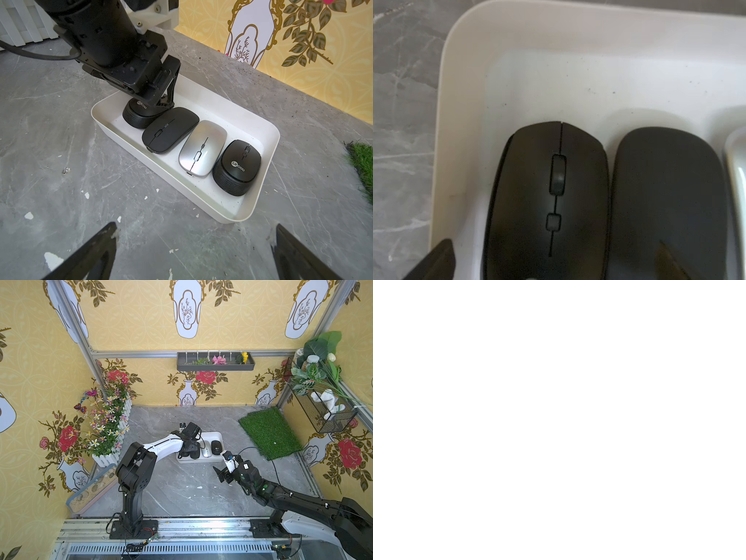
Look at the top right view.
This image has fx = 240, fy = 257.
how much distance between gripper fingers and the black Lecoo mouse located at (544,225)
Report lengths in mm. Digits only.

14

